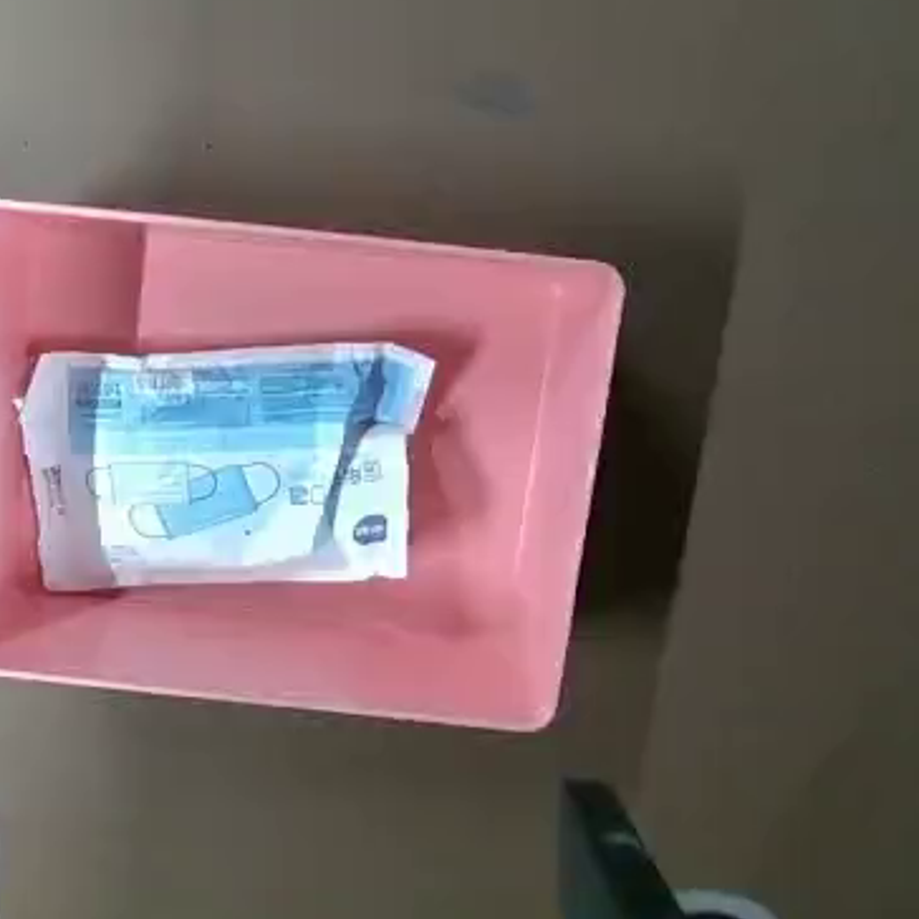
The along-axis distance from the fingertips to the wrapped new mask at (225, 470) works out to 403mm.
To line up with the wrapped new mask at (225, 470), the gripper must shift left.
